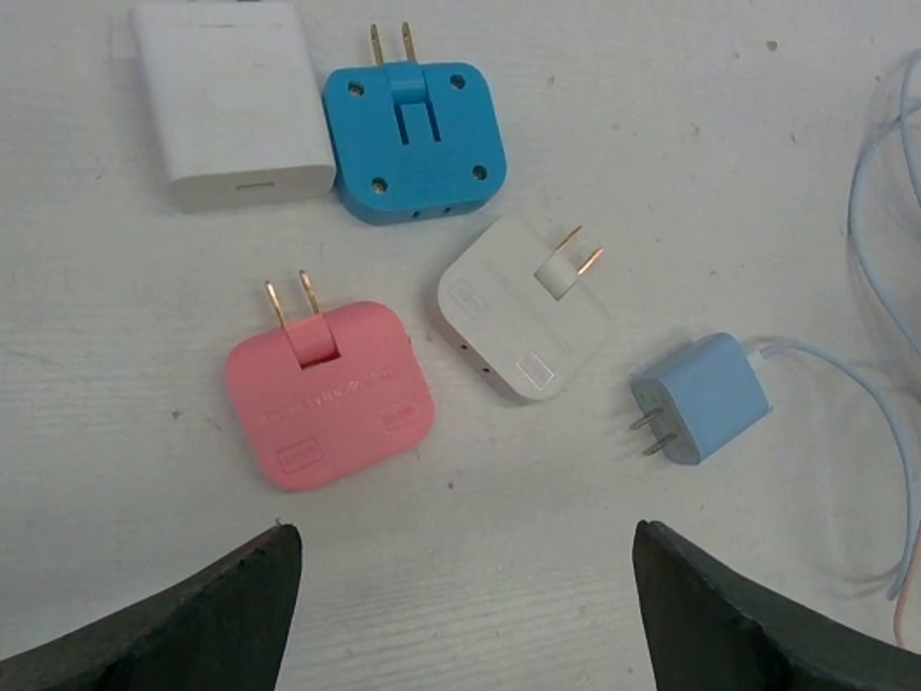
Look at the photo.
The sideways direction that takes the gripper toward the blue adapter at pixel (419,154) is left.
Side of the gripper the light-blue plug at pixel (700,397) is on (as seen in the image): right
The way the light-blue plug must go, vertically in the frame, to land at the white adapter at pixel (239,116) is up.
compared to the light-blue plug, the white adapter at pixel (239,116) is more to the left in this shot.
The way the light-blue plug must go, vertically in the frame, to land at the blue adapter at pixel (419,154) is up.
